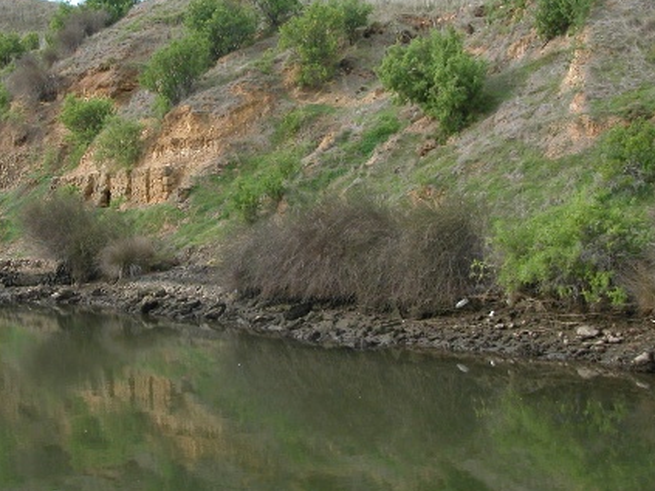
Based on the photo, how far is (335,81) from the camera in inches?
1566

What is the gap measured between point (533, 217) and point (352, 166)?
11.1 meters

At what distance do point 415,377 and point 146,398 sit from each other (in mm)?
5010

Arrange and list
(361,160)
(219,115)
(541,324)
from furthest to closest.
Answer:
(219,115) > (361,160) > (541,324)

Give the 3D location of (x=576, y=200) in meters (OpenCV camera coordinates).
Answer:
(5.03, -0.93, 21.50)

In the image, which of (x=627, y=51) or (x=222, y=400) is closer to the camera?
(x=222, y=400)

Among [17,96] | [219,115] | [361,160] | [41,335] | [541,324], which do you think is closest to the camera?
[541,324]

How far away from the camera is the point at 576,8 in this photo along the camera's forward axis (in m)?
30.5

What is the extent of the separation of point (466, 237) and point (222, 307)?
7628 mm

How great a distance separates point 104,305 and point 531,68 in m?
14.8

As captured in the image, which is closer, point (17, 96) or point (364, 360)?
point (364, 360)

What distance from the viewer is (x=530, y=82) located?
30373 millimetres

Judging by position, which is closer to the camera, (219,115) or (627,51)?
(627,51)

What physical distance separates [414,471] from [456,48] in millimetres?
21035

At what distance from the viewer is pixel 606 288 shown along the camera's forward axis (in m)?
19.9

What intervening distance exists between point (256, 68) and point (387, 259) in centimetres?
1945

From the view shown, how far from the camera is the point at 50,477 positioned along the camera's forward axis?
1304cm

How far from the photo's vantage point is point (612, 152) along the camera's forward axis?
2370 centimetres

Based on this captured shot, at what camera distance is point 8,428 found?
1604 cm

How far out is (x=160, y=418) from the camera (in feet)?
55.1

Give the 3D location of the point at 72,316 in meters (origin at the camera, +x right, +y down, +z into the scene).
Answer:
(-7.68, 2.16, 30.44)

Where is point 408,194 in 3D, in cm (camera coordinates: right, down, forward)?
(221, -143, 2878)

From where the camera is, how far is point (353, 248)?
24.8 meters
